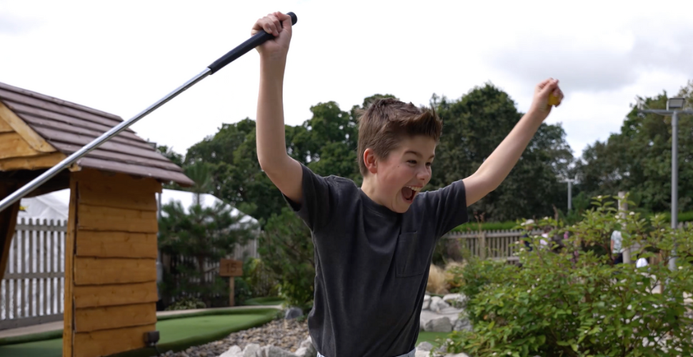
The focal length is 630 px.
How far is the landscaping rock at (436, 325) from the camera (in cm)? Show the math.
Endpoints: (423, 326), (452, 327)
True span ~ 36.2 cm
Span in pixels = sqrt((452 - 423)**2 + (327 - 326)**2) = 29 px
Distance = focal length * true span / span in pixels = 630 * 36.2 / 29 = 786.4 cm
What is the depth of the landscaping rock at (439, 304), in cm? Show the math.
Endpoints: (429, 306), (449, 306)
True span ~ 30.5 cm
Span in pixels = 449 - 429 = 20 px
Distance = focal length * true span / span in pixels = 630 * 30.5 / 20 = 960.8 cm
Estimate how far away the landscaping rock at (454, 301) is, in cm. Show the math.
Endpoints: (442, 297), (466, 301)
True span ~ 34.4 cm
Span in pixels = sqrt((466 - 442)**2 + (301 - 297)**2) = 24 px
Distance = focal length * true span / span in pixels = 630 * 34.4 / 24 = 903.0 cm
